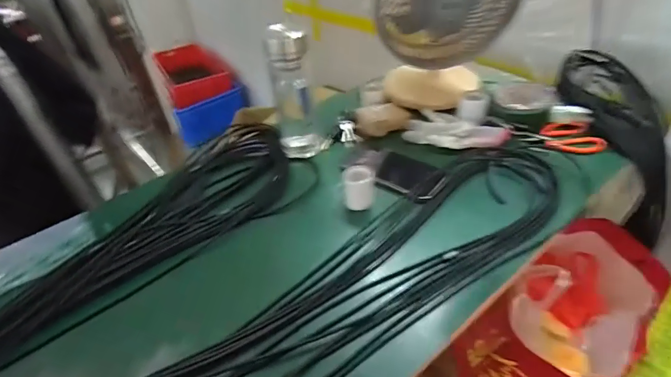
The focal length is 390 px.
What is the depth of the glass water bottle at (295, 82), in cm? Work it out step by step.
Endpoints: (282, 22), (306, 158)
Actual size: about 21.8 cm
Size in pixels = sqrt((306 - 282)^2 + (158 - 22)^2) = 138 px
Depth = focal length * actual size / size in pixels = 390 * 21.8 / 138 = 61.6 cm
